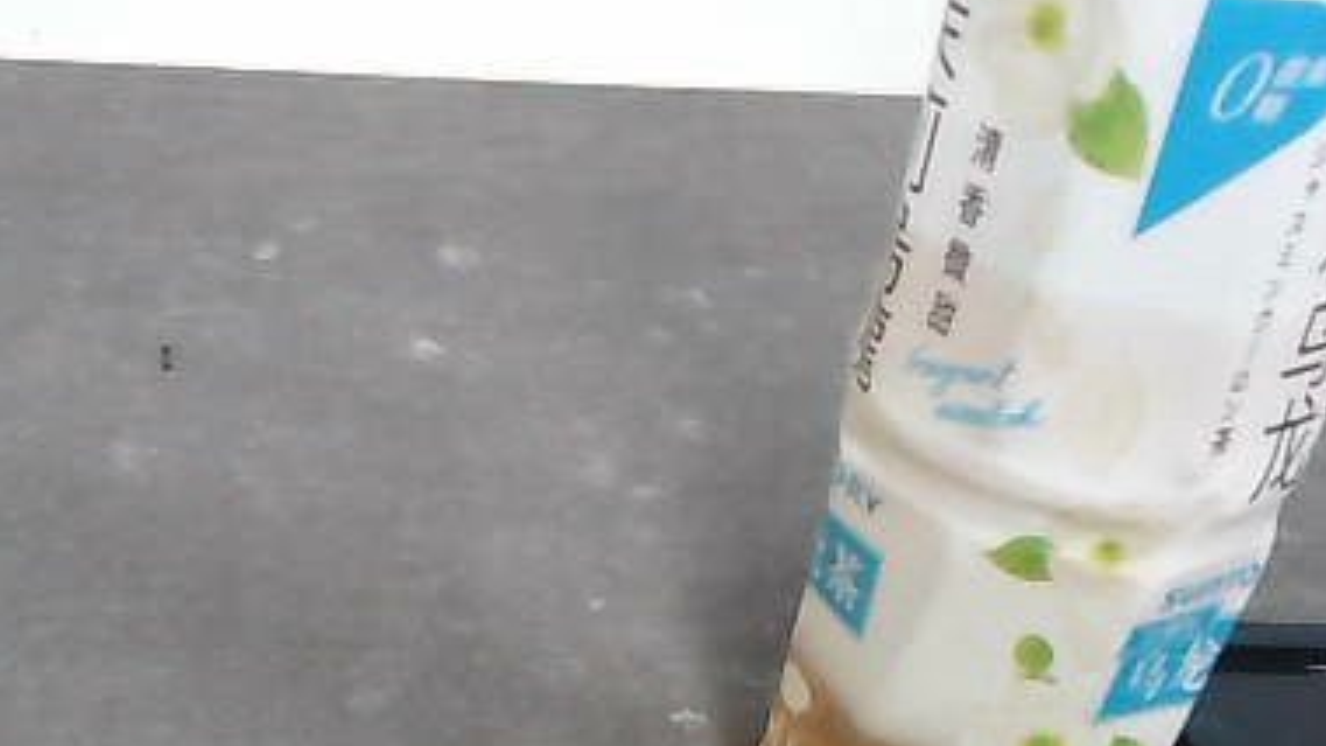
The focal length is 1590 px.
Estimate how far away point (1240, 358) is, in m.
0.18
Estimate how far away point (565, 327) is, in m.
0.50
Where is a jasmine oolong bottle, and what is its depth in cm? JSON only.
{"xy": [1205, 26], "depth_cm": 17.0}
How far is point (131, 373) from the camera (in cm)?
44.8
